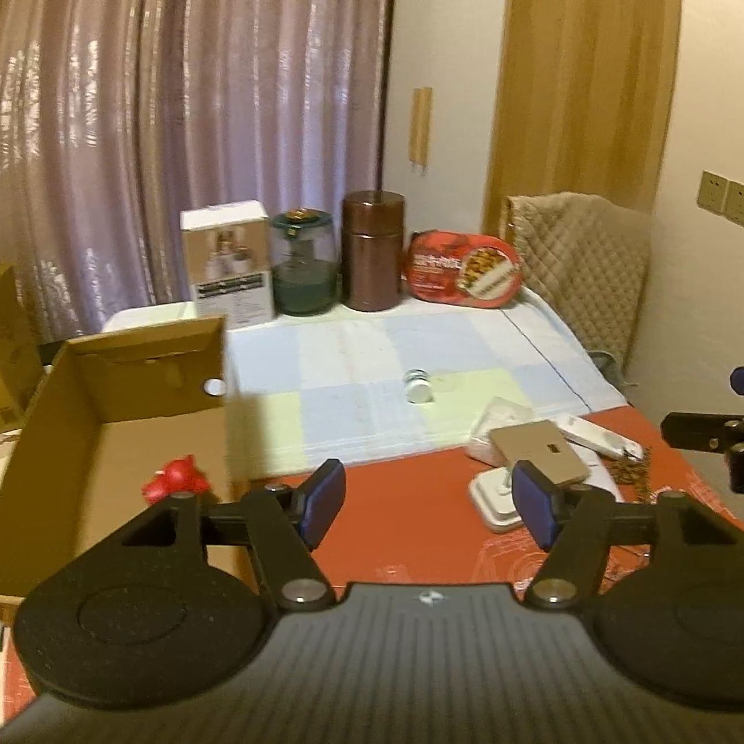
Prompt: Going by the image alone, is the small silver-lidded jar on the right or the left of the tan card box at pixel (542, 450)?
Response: left

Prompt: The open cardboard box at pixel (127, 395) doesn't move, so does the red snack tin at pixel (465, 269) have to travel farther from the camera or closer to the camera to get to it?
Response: closer

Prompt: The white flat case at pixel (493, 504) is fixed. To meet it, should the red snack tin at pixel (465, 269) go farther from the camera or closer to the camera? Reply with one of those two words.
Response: closer

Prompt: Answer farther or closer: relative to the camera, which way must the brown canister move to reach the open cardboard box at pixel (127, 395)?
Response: closer

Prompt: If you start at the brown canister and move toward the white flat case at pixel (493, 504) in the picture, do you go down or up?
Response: down

